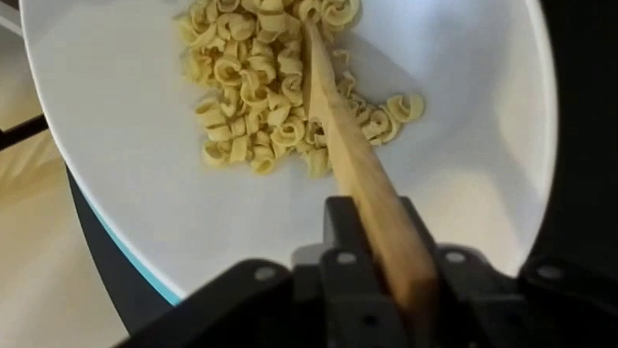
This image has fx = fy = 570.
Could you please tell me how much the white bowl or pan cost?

I can't tell from the photo.

Compute the depth of the wooden spoon at (361, 165) in camera coordinates. Measure in centimetres.

18 cm

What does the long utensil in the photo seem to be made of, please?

It seems to be made of wood.

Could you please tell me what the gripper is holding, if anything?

The gripper is holding a wooden utensil that looks like a spoon or spatula.

